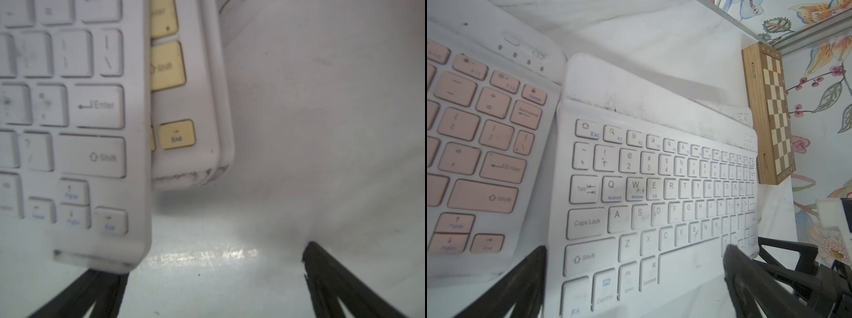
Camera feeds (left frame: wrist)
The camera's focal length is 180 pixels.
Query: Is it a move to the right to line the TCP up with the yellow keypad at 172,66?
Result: No.
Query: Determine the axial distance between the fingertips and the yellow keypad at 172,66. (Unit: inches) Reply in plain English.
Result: Depth-wise, along the approach, the yellow keypad at 172,66 lies in front of the fingers by 0.4 inches.
